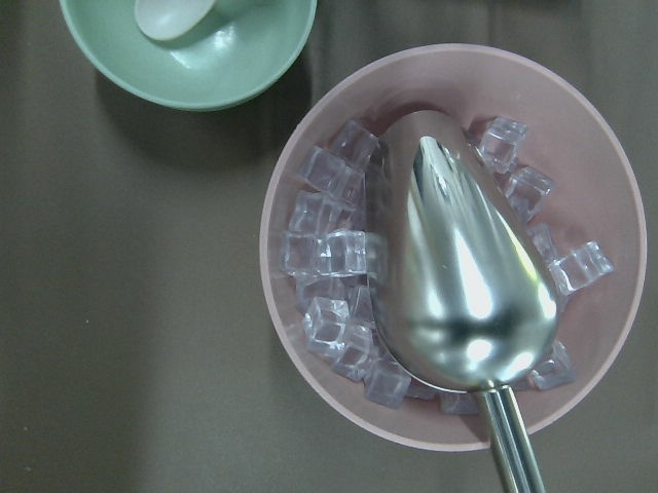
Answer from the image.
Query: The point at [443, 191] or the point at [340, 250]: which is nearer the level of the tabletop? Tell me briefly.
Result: Of the point at [443, 191] and the point at [340, 250], the point at [340, 250] is lower.
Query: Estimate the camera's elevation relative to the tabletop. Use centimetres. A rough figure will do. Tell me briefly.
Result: The lens's height over the tabletop is 32 centimetres.
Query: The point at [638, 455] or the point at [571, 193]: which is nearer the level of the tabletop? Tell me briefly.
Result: Of the point at [638, 455] and the point at [571, 193], the point at [638, 455] is lower.
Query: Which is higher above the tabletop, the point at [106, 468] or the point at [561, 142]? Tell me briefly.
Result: The one that's higher is the point at [561, 142].
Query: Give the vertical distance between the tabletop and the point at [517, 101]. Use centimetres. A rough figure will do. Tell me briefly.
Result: Relative to the tabletop, the height of the point at [517, 101] is 7 centimetres.
